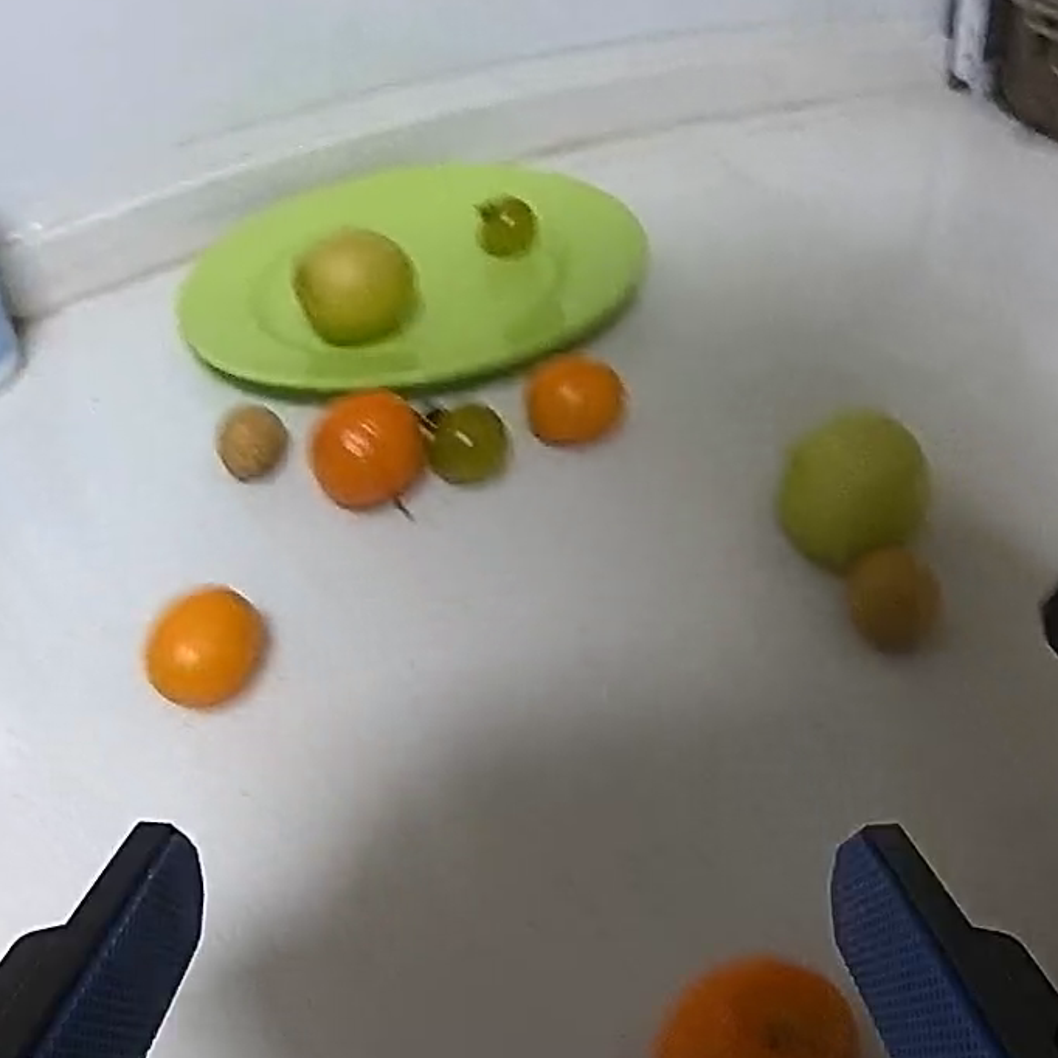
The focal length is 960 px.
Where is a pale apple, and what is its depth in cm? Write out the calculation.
Pixel: (356, 284)
Endpoints: (304, 313), (409, 260)
Size in the image = √((409 − 304)² + (313 − 260)²) = 118 px
True size ≈ 5.0 cm
Distance from the camera = focal length × true size ÷ size in the image = 960 × 5.0 ÷ 118 = 40.7 cm
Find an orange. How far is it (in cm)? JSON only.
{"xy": [759, 1057], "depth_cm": 16.4}
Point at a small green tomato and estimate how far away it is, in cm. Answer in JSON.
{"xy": [508, 224], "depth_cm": 44.1}
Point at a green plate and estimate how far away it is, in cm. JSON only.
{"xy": [573, 297], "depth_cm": 40.5}
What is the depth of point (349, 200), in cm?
49.6
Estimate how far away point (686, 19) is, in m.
0.559
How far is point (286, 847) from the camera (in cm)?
24.4
